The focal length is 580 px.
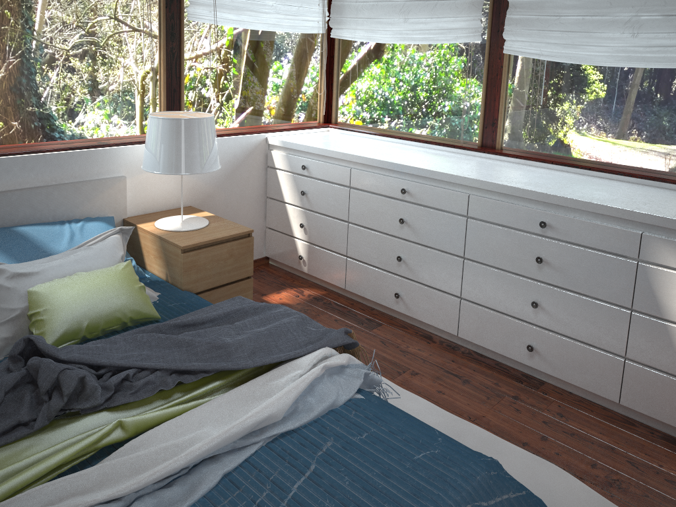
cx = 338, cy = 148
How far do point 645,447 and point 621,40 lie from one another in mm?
1799

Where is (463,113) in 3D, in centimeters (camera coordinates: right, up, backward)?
(78, 22, -361)

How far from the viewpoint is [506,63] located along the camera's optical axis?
3360mm

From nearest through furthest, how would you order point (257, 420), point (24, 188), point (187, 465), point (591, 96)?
point (187, 465) < point (257, 420) < point (24, 188) < point (591, 96)

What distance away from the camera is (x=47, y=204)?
2.83 metres

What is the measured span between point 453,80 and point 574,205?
4.55ft

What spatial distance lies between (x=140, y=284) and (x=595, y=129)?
2.39 metres

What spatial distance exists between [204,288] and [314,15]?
2.14 meters

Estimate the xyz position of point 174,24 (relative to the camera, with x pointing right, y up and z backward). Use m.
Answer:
(-0.96, 0.73, -3.37)

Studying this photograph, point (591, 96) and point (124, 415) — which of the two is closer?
point (124, 415)

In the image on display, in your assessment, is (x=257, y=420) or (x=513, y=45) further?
(x=513, y=45)

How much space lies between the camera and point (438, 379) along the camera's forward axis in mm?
2625

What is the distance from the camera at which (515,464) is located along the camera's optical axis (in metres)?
2.06

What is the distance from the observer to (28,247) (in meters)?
2.59

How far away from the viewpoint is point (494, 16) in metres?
3.40

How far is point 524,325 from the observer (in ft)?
8.73

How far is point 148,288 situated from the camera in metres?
2.70

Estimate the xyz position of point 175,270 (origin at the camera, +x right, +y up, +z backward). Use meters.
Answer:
(-0.79, -0.59, -2.79)

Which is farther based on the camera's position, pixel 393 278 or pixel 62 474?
pixel 393 278

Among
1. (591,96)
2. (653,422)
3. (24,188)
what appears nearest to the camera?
(653,422)

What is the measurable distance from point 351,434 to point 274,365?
1.34 feet

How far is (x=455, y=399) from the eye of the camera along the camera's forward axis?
2.48 metres

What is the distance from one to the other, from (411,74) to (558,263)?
1.73 meters
